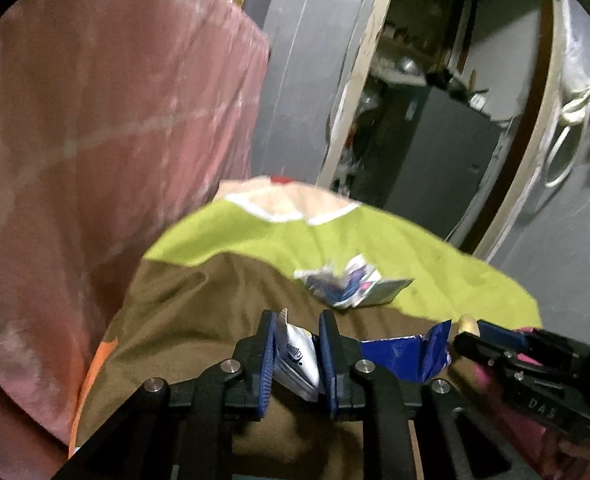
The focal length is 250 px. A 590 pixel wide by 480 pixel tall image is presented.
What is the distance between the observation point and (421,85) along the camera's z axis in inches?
33.78

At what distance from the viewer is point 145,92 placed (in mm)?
134

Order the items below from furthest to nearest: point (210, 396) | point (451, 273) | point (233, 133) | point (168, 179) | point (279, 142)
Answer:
point (279, 142)
point (233, 133)
point (451, 273)
point (168, 179)
point (210, 396)

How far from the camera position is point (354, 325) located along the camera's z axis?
0.584 feet

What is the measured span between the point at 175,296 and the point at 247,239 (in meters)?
0.085

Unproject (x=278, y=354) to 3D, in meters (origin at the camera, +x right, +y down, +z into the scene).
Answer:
(-0.007, 0.048, 0.098)

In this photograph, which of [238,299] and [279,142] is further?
[279,142]

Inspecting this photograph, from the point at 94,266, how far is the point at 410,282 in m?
0.255

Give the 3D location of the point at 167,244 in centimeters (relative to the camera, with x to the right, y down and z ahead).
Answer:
(-9.0, 0.2, 16.2)

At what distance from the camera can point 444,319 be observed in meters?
0.203

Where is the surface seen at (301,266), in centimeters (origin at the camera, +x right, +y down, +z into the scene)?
(0.6, 2.3, 21.6)

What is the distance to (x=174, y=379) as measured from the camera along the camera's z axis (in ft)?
0.337

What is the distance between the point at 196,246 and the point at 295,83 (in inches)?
21.41

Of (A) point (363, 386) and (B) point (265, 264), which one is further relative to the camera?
(B) point (265, 264)

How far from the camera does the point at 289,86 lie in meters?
0.546

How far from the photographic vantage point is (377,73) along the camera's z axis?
1.407m

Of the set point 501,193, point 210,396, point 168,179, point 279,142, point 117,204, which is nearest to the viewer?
point 210,396

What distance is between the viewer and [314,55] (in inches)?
19.65

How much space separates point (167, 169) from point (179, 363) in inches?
6.96

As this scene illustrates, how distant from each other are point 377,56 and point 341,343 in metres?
2.010

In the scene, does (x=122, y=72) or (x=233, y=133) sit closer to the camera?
(x=122, y=72)

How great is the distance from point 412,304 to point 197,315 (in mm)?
184

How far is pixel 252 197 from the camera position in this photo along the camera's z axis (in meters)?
0.229
